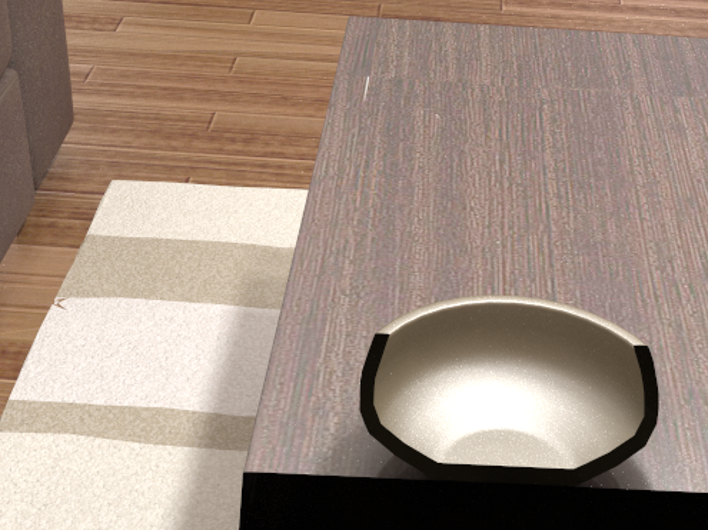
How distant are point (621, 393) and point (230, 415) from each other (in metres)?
0.95

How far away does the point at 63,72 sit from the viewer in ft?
7.26

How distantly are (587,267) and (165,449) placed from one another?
80 cm

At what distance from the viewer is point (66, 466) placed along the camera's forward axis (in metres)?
1.67

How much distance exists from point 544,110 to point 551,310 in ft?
1.57

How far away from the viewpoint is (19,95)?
1.99 m

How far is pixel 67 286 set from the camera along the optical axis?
6.58 ft

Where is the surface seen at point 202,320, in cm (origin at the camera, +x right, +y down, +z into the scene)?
(-23, 8, 193)

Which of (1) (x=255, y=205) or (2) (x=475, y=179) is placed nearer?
(2) (x=475, y=179)

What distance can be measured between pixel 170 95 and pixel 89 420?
1.00 meters

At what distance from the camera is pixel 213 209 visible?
2.20 metres

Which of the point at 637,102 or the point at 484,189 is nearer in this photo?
the point at 484,189

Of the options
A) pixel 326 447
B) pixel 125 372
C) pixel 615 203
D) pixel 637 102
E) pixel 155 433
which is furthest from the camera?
pixel 125 372

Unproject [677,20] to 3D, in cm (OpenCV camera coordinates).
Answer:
(76, -57, 296)

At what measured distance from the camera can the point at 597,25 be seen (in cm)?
293

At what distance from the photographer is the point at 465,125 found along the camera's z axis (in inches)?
51.1

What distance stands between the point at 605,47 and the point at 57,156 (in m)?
1.22

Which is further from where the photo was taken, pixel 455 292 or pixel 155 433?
pixel 155 433

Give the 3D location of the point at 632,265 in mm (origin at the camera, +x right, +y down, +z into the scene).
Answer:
(241, 0, 1092)

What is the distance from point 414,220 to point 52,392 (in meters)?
0.84

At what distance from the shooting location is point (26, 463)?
167 cm

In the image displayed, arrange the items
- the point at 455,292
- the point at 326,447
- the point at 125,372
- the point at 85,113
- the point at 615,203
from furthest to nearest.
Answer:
the point at 85,113, the point at 125,372, the point at 615,203, the point at 455,292, the point at 326,447

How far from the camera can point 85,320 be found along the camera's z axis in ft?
6.35
